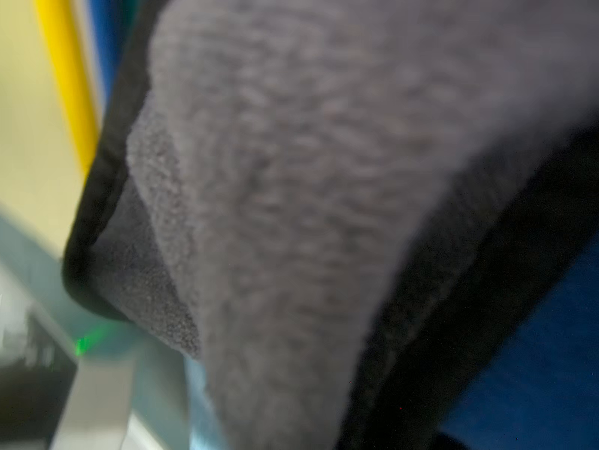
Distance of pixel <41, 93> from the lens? approximately 9.8 cm
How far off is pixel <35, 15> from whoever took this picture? approximately 8.3 cm
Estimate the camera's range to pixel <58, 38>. approximately 8.0 cm
